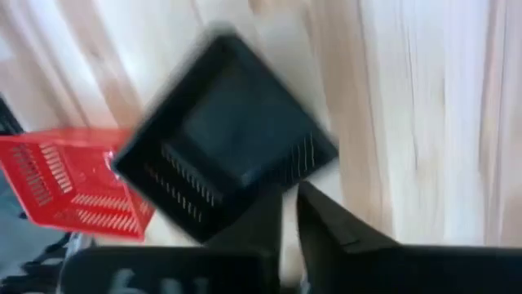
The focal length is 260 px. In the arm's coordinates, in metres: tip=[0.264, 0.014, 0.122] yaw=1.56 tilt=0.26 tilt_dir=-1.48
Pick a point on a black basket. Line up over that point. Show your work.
Black basket: pixel (229, 139)
Where the gripper would land: (315, 112)
Gap right in the picture ≈ -0.082 m
Gap up in the picture ≈ -0.033 m
Picture right, in the arm's axes = (cos(yaw), sin(yaw)) = (cos(1.56), sin(1.56)) = (0.011, 1.000)
Picture up, in the arm's axes = (-sin(yaw), cos(yaw)) = (-1.000, 0.011)
Move = gap right · picture right + gap up · picture up = -0.082 · (0.011, 1.000) + (-0.033) · (-1.000, 0.011) = (0.032, -0.082) m
Goal = tip + move = (0.264, 0.014) + (0.032, -0.082) = (0.296, -0.068) m
Distance to move = √(0.032² + (-0.082)²) = 0.088 m
Lined up before moving (within 0.02 m)? 0.088 ≥ 0.02, so no
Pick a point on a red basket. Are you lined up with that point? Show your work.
Red basket: pixel (75, 197)
Where the gripper would land: (315, 112)
Gap right in the picture ≈ -0.298 m
Gap up in the picture ≈ -0.130 m
Picture right, in the arm's axes = (cos(yaw), sin(yaw)) = (cos(1.56), sin(1.56)) = (0.011, 1.000)
Picture up, in the arm's axes = (-sin(yaw), cos(yaw)) = (-1.000, 0.011)
Move = gap right · picture right + gap up · picture up = -0.298 · (0.011, 1.000) + (-0.130) · (-1.000, 0.011) = (0.127, -0.299) m
Goal = tip + move = (0.264, 0.014) + (0.127, -0.299) = (0.391, -0.285) m
Distance to move = √(0.127² + (-0.299)²) = 0.325 m
Lined up (within 0.02 m)? 0.325 ≥ 0.02, so no
